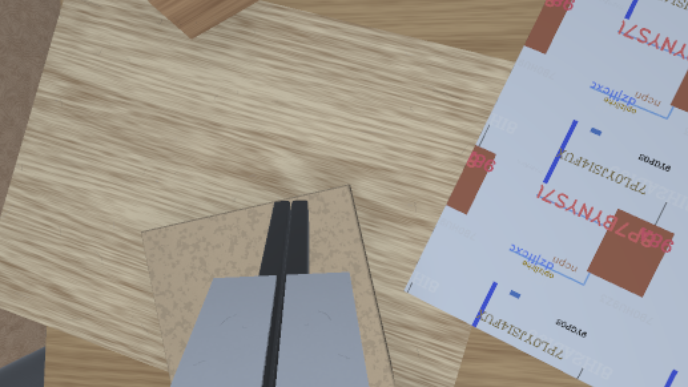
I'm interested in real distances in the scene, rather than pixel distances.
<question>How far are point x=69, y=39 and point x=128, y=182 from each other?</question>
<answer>Approximately 10.6 cm.</answer>
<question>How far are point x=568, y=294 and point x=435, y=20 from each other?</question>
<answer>Approximately 17.5 cm.</answer>
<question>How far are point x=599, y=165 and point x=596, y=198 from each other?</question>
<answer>Approximately 1.9 cm.</answer>
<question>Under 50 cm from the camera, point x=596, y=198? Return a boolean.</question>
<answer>True</answer>
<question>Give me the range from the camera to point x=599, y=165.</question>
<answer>Approximately 22.9 cm.</answer>
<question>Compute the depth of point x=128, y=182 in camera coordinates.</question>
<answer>Approximately 24.1 cm.</answer>
